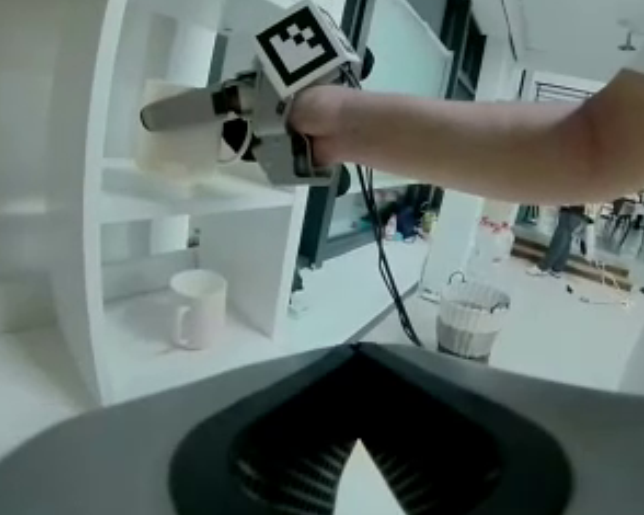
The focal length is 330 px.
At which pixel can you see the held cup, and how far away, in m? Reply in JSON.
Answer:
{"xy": [178, 156], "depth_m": 0.289}

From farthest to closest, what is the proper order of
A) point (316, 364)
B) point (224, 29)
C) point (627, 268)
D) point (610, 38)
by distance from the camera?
point (627, 268)
point (610, 38)
point (224, 29)
point (316, 364)

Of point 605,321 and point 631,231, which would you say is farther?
point 631,231

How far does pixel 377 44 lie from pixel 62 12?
170.7 cm

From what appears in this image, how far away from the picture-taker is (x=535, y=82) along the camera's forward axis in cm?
597.2

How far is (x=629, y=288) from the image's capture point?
3.175 metres

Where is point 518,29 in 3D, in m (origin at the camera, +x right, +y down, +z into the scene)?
(2.267, -2.534, 2.828)

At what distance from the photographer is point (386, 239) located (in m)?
2.400

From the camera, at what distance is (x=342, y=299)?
1.559 metres

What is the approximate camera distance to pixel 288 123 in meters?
0.269

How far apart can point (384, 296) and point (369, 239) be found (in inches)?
19.22

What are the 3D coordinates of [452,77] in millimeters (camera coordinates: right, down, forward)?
(1166, -1569, 2508)

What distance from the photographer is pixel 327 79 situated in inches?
10.28

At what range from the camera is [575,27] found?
2437mm

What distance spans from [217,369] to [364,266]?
1563 millimetres

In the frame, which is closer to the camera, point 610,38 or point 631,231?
point 610,38

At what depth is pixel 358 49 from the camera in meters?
1.314

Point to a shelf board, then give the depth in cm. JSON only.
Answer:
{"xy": [141, 196], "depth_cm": 31.5}

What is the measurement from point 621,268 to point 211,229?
496.1 cm
